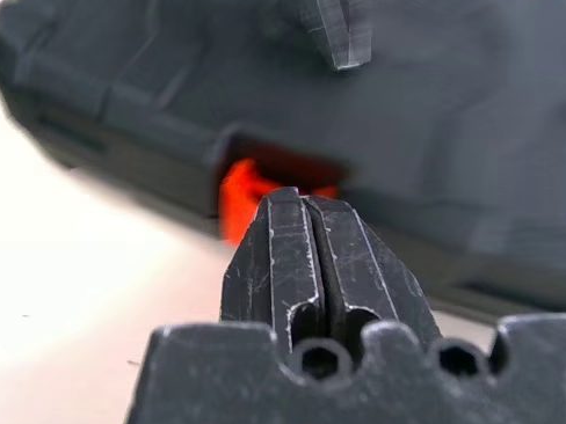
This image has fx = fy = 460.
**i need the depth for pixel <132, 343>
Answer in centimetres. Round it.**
Judging by eye, pixel <132, 343> is 16 centimeters from the camera.

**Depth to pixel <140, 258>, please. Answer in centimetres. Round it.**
From the viewpoint of this photo, pixel <140, 258> is 18 centimeters away.

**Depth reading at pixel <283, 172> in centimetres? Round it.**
Seen from the camera, pixel <283, 172> lies at a depth of 13 centimeters.

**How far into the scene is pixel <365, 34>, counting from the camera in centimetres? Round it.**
Pixel <365, 34> lies at roughly 14 centimeters from the camera.

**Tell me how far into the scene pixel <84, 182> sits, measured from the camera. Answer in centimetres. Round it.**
Pixel <84, 182> appears at a camera distance of 19 centimeters.

